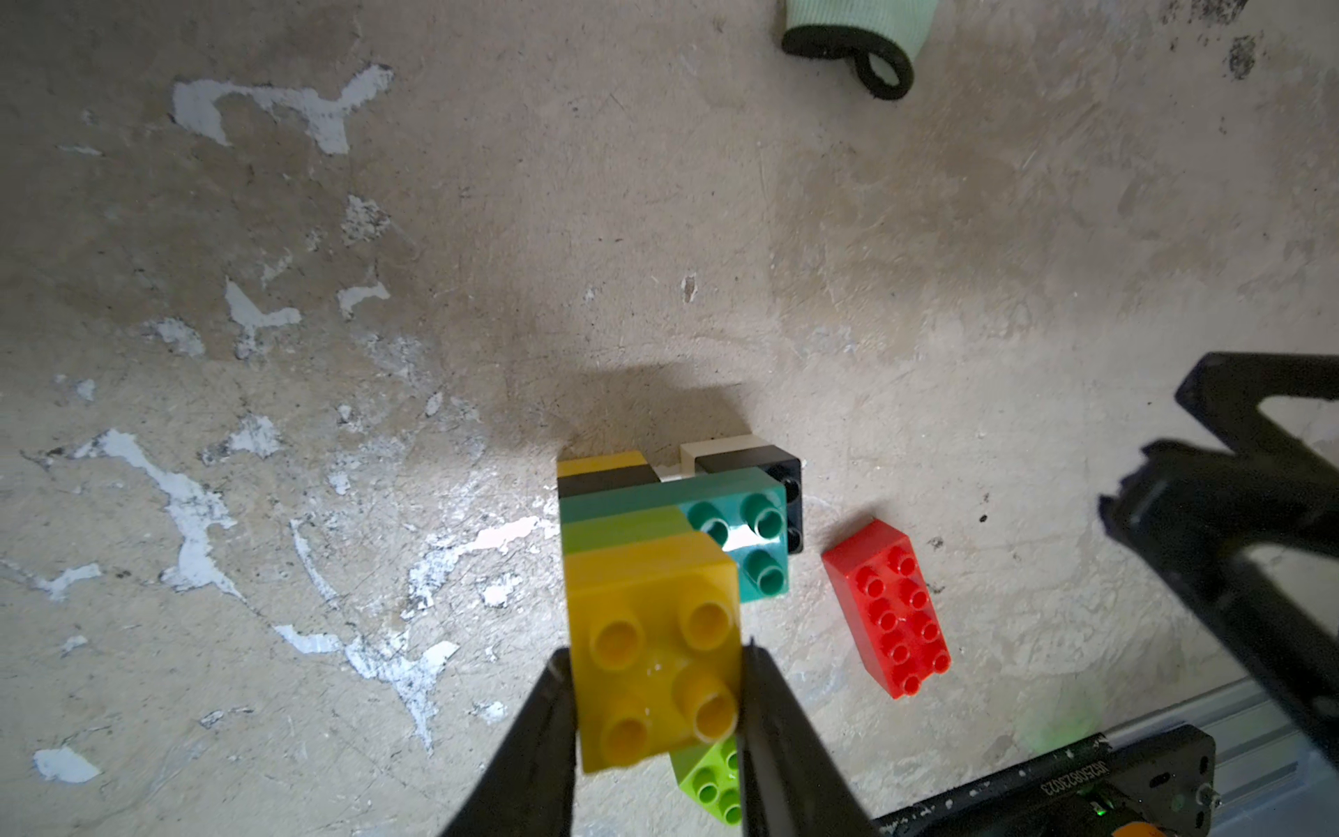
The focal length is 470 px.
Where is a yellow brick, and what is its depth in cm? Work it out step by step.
Location: (653, 594)
Edges: (571, 659), (740, 641)
Apparent size = √((740 - 571)² + (659 - 641)²) = 170 px
Real size ≈ 3.0 cm
Depth = focal length · real size / apparent size = 470 · 3.0 / 170 = 8.3 cm
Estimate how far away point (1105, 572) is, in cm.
25.3
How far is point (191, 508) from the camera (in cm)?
15.1
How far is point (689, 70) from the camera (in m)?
0.169
